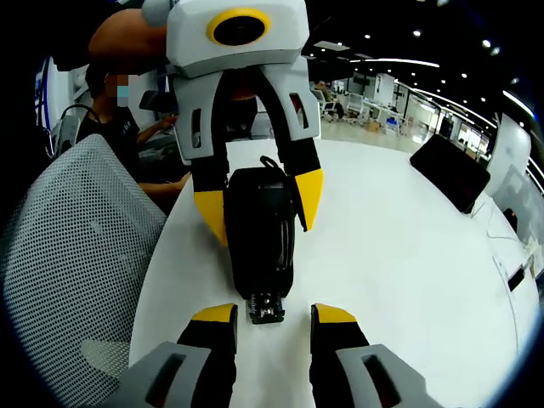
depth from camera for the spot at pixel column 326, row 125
Around 298.1 cm.
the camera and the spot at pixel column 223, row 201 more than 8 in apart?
No.
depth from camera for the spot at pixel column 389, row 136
Around 298.1 cm.
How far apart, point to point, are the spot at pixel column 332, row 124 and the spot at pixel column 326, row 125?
Around 21.7 cm.
